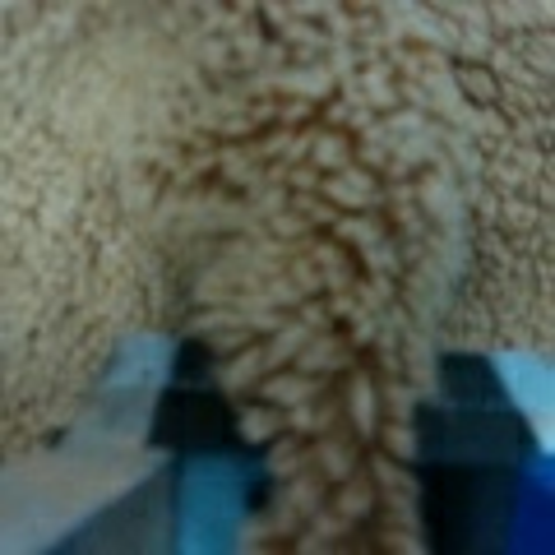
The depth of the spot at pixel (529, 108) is 14.1 centimetres.
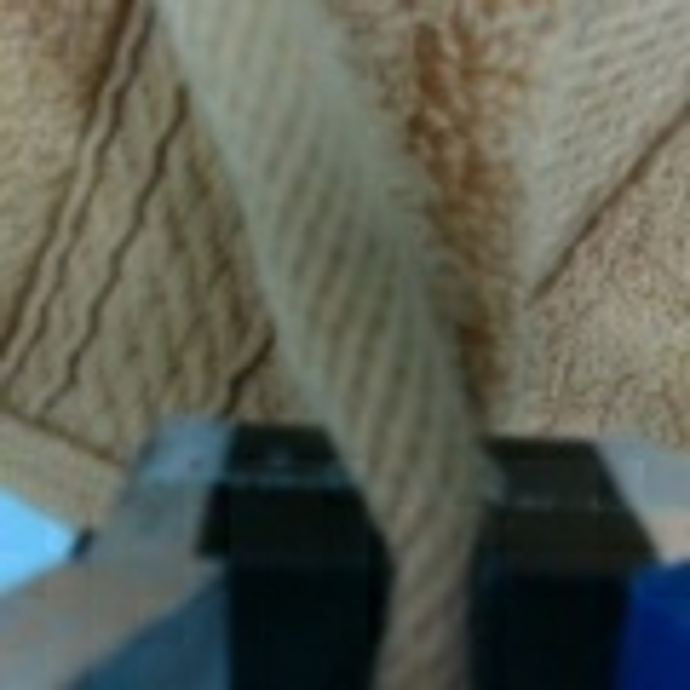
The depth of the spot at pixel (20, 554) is 15.5 centimetres.
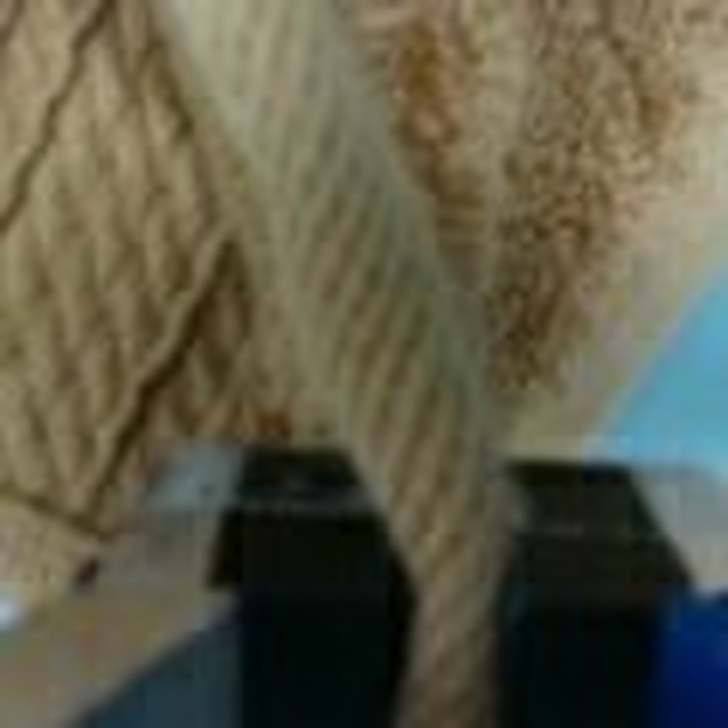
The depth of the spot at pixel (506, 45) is 9.4 centimetres.
